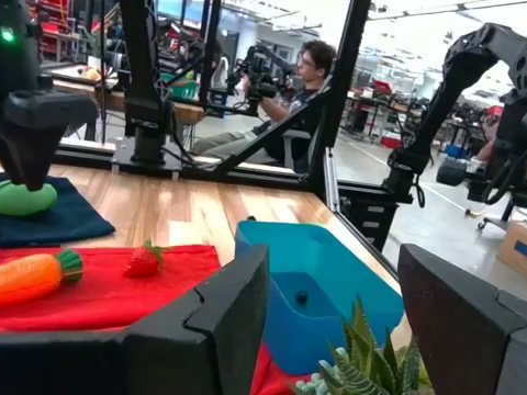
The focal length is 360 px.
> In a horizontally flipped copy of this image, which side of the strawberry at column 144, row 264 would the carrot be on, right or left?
right
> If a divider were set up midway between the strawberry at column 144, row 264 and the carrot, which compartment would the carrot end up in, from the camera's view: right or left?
left
